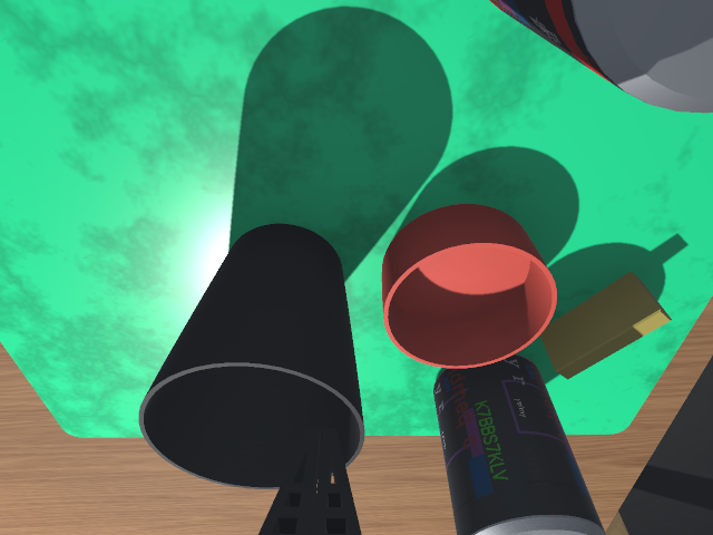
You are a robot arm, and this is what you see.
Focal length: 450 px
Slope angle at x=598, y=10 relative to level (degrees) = 45
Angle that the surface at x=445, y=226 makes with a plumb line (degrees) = 2
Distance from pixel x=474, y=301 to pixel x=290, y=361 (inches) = 5.7
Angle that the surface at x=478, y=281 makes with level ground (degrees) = 0
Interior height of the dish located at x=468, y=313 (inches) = 1.3
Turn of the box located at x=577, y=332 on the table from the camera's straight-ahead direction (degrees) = 40
